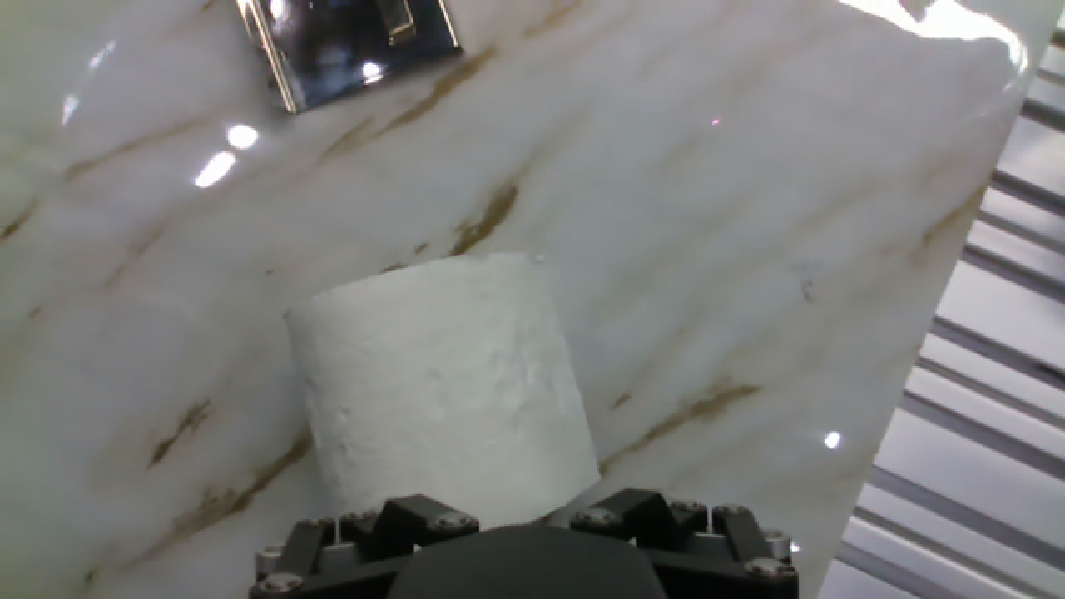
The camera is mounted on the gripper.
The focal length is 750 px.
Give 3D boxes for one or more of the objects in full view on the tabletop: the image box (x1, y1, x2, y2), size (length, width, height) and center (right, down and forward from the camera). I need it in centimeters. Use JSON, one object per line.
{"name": "white toilet paper roll", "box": [286, 255, 599, 527], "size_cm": [10.2, 10.2, 10.1], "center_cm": [-3.3, 4.2, 32.8]}

